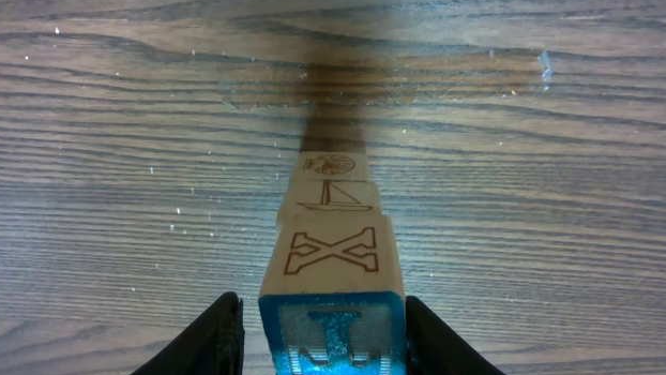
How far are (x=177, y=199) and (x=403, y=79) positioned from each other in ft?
0.382

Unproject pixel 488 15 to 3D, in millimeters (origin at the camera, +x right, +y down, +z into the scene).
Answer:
(57, -63, 126)

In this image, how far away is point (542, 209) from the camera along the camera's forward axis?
15.8cm

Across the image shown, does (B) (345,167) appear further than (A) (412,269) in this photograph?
No

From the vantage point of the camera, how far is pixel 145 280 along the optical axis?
0.614 ft

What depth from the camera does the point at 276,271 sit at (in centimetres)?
7.8

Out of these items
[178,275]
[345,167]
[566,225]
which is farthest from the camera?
[178,275]

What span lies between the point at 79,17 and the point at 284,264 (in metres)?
0.133

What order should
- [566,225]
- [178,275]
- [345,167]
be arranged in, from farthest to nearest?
[178,275], [566,225], [345,167]

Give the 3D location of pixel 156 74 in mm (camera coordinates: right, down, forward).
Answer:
(-72, -46, 141)

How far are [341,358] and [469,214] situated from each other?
4.23 inches

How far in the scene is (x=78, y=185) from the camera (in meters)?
0.165

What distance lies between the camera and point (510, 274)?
0.174 m

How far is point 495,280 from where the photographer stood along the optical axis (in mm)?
176

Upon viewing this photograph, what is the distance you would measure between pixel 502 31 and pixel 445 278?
0.115m

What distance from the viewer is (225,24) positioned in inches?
5.18

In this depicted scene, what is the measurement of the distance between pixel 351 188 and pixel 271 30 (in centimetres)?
6.9

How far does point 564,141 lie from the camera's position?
14.5cm

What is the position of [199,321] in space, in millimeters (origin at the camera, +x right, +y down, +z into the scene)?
(-29, 29, 76)

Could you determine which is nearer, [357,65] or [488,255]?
[357,65]

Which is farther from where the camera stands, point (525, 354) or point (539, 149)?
point (525, 354)

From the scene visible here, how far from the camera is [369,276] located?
7.5 centimetres

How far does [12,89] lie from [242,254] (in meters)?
0.123
